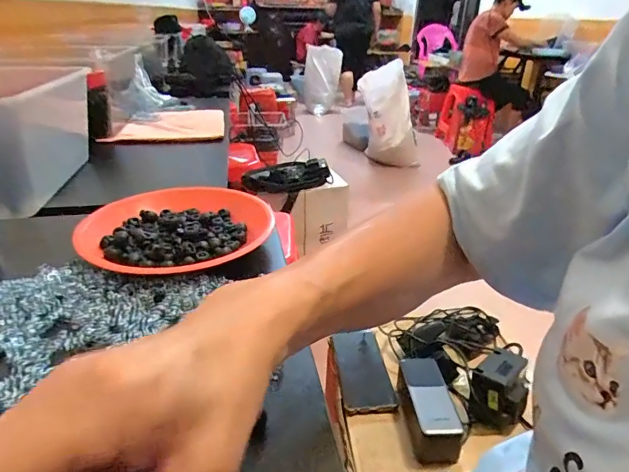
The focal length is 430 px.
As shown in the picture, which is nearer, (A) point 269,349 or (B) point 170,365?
(B) point 170,365

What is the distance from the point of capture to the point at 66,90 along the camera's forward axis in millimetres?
703

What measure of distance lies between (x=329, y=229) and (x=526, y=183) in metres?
1.237

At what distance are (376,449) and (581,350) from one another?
39.5 cm

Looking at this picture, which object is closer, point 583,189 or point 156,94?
point 583,189

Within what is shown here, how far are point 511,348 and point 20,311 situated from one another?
2.099 feet

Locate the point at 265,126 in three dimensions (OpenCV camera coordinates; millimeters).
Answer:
(-236, -528, 2080)

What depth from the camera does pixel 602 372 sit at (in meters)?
0.196

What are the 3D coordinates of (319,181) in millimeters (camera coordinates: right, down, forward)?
(17, -182, 1445)

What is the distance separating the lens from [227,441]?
0.158m

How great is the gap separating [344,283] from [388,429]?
0.398 meters

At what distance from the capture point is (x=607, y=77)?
9.20 inches

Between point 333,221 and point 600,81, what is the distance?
49.99 inches

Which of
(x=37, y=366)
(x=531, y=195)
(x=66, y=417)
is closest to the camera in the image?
(x=66, y=417)

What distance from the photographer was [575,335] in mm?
215

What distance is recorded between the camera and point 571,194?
0.826 ft

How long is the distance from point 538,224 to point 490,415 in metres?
0.373

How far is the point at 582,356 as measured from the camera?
20.8 centimetres

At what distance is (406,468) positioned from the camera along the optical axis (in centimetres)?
51.3

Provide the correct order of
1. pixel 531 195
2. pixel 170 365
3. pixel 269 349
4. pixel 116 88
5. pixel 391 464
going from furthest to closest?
pixel 116 88 → pixel 391 464 → pixel 531 195 → pixel 269 349 → pixel 170 365

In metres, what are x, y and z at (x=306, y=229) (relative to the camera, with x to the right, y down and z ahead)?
(-0.026, -0.023, 1.447)

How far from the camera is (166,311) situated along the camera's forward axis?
1.137 feet
